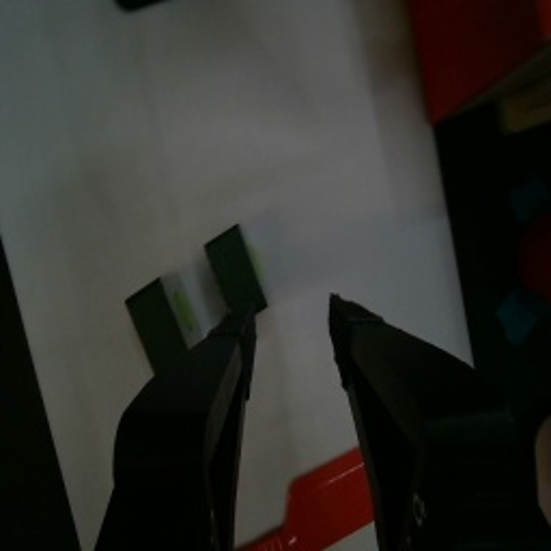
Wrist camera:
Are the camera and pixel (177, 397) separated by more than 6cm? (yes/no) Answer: yes
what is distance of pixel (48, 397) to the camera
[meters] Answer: Approximately 0.210m.
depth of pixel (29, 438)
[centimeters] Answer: 21.1cm or so.
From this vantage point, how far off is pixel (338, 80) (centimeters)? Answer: Roughly 19.8cm.
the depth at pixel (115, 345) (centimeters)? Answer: Its depth is about 20.8cm.
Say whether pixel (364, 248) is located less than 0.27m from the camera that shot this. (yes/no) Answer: yes
